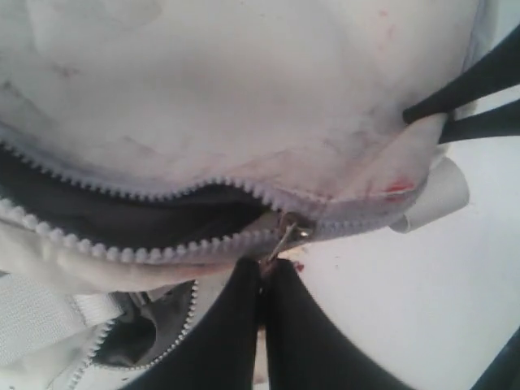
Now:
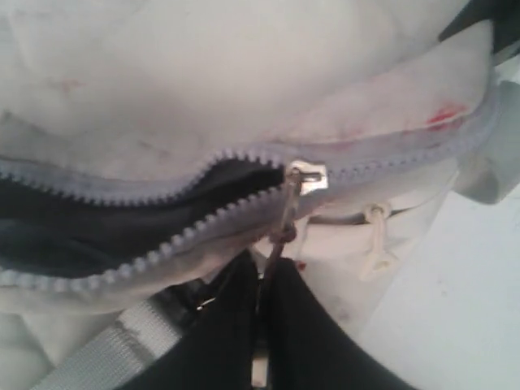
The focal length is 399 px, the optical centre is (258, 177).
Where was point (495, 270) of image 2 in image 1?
[393, 261]
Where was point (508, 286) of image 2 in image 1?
[399, 276]
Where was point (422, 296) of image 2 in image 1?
[329, 269]
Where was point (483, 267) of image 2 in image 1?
[385, 257]
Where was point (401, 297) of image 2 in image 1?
[313, 266]
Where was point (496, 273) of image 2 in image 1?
[393, 264]
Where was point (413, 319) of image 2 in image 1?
[317, 285]
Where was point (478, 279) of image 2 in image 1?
[378, 265]
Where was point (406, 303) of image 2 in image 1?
[315, 271]
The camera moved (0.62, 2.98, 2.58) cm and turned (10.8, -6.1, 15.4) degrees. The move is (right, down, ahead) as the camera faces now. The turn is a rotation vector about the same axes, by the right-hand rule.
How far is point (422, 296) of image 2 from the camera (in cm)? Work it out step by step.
Same point in image 1: (329, 269)
Lens distortion: small
Corrected for the turn = (329, 269) rotated by (-10.8, 6.1, -15.4) degrees = (414, 325)
Shift in y = 325 − 296 = 29 px
Pixels from centre = 325 − 177 = 148 px
Depth = (focal length × move down − pixels from centre × move ahead) ÷ shift = (399 × 2.98 − 148 × 2.58) ÷ 29 = (1189.02 − 381.84) ÷ 29 = 807.18 ÷ 29 = 27.8 cm
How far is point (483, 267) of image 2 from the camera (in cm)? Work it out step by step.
Same point in image 1: (385, 257)
Lens distortion: small
Corrected for the turn = (385, 257) rotated by (-10.8, 6.1, -15.4) degrees = (470, 297)
Shift in y = 297 − 267 = 30 px
Pixels from centre = 297 − 177 = 120 px
Depth = (focal length × move down − pixels from centre × move ahead) ÷ shift = (399 × 2.98 − 120 × 2.58) ÷ 30 = (1189.02 − 309.6) ÷ 30 = 879.42 ÷ 30 = 29.3 cm
